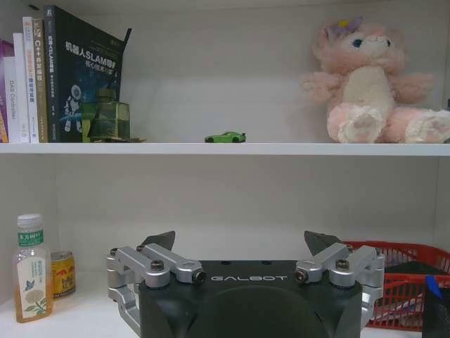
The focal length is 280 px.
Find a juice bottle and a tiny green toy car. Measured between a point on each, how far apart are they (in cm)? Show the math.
Juice bottle: at (31, 260), depth ≈ 52.8 cm
Tiny green toy car: at (230, 136), depth ≈ 53.6 cm
Difference in the image plane ≈ 45.0 cm
Depth difference = 53.6 - 52.8 = 0.8 cm
Straight-line distance = √(difference in the image plane² + depth difference²) = √(45.0² + 0.8²) = 45.0 cm
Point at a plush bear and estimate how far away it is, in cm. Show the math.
Pixel: (361, 56)
Edge pixels: (304, 80), (432, 80)
Size in the image = 432 - 304 = 128 px
Physical size ≈ 23.7 cm
Distance from the camera = focal length · physical size / size in the image = 280 · 23.7 / 128 = 51.8 cm
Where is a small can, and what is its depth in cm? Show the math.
Pixel: (63, 263)
Edge pixels: (62, 251), (64, 295)
Size in the image = √((64 - 62)² + (295 - 251)²) = 44 px
Physical size ≈ 9.7 cm
Distance from the camera = focal length · physical size / size in the image = 280 · 9.7 / 44 = 61.7 cm
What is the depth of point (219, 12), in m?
0.657
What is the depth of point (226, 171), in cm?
69.3
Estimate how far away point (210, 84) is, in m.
0.677
